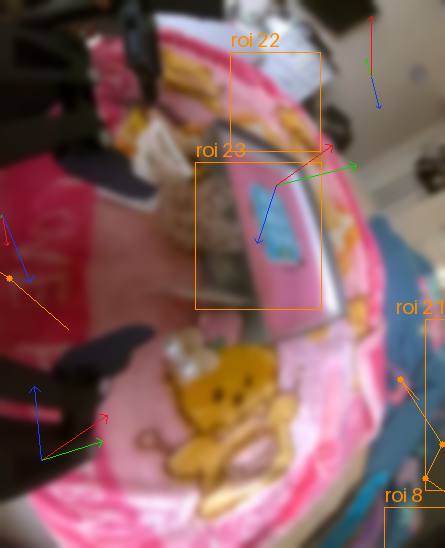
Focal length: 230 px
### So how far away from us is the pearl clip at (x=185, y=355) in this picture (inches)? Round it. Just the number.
7

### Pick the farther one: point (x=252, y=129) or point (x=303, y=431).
point (x=252, y=129)

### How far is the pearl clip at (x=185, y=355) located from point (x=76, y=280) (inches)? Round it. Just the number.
4

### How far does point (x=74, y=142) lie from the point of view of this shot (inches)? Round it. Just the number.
2

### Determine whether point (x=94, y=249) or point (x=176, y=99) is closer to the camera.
point (x=94, y=249)

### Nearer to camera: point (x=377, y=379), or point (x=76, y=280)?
point (x=76, y=280)

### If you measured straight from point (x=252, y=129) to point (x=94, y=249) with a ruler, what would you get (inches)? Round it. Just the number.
16

